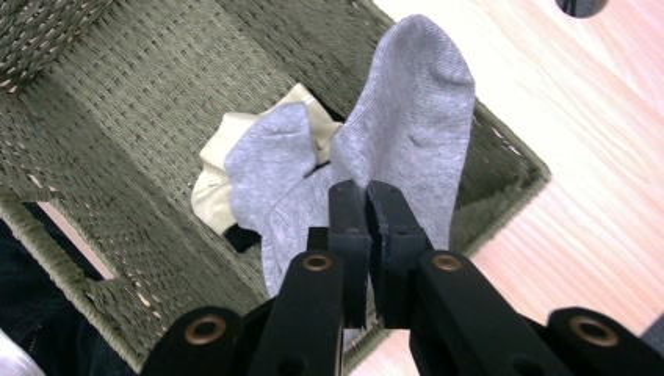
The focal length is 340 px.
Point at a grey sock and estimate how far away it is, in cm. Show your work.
Location: (270, 160)
Edge pixels: (234, 207), (307, 115)
Size in the image = sqrt((307 - 234)^2 + (207 - 115)^2) = 117 px
Real size: about 9.5 cm
Depth = focal length * real size / size in the image = 340 * 9.5 / 117 = 27.6 cm
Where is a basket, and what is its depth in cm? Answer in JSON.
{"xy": [127, 72], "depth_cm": 33.0}
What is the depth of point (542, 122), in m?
0.31
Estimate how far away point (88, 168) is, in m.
0.33
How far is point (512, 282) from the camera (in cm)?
30.3
